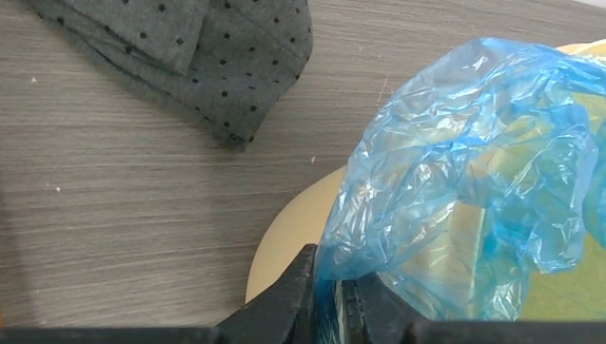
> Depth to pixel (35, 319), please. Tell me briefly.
Looking through the camera, pixel (35, 319) is about 283 mm away.
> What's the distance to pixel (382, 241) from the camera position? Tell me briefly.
Looking through the camera, pixel (382, 241) is about 120 mm away.
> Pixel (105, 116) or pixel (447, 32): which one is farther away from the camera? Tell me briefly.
Comparing pixel (447, 32) and pixel (105, 116), the more distant object is pixel (447, 32).
